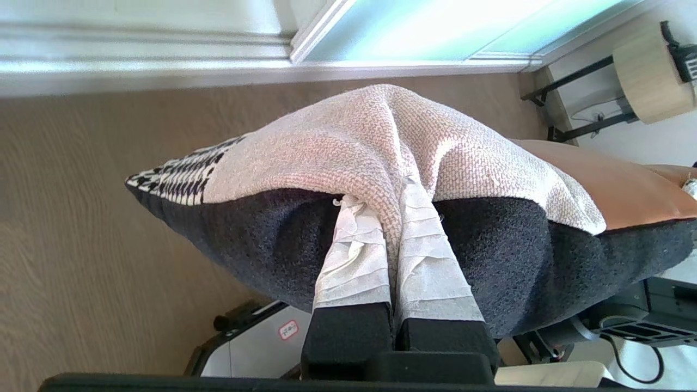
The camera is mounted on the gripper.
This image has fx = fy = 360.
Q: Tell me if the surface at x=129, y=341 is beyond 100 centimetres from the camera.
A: No.
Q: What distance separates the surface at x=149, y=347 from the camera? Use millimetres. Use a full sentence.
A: Relative to the camera, the surface at x=149, y=347 sits at a depth of 696 millimetres.
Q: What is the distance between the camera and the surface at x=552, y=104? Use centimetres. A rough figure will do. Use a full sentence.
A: Along the camera's viewing axis, the surface at x=552, y=104 is 185 centimetres out.
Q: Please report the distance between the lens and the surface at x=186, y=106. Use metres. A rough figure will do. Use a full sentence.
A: The surface at x=186, y=106 lies at roughly 0.82 metres from the camera.
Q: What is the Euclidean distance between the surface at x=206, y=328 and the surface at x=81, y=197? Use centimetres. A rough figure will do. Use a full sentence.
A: A straight line from the surface at x=206, y=328 to the surface at x=81, y=197 would be 36 centimetres long.
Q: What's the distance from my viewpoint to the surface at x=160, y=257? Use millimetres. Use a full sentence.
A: The range from the camera to the surface at x=160, y=257 is 733 millimetres.
